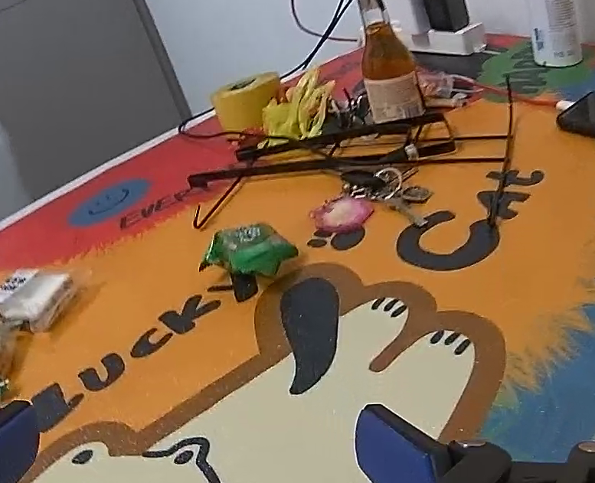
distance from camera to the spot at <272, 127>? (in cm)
Roughly 54.2 centimetres
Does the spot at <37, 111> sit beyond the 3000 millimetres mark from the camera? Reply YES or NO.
NO
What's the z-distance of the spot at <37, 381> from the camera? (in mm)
Roughly 343 millimetres
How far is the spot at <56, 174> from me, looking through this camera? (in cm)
Roughly 199.8 centimetres
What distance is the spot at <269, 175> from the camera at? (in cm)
Roughly 51.1 centimetres
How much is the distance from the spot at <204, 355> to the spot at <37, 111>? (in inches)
Roughly 73.8 inches
